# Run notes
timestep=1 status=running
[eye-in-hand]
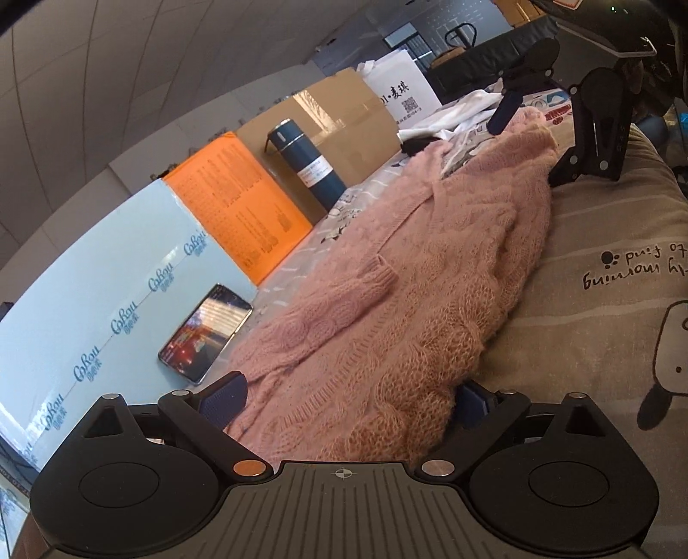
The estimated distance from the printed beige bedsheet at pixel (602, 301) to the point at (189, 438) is 168 mm.
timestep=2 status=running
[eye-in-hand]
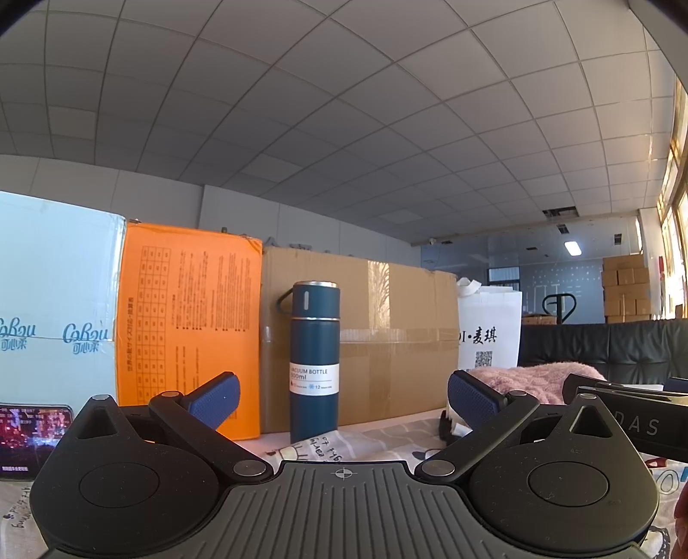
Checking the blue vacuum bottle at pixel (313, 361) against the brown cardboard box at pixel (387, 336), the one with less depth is the blue vacuum bottle.
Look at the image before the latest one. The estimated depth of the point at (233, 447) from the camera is 66 mm.
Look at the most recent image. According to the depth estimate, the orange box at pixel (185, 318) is 373 mm from the camera.
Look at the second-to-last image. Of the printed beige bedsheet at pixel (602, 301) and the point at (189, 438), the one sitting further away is the printed beige bedsheet at pixel (602, 301).
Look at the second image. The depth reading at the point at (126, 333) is 309 mm.
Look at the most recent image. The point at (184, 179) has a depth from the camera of 3680 mm.
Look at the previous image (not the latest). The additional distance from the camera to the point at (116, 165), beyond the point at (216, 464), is 3158 mm.
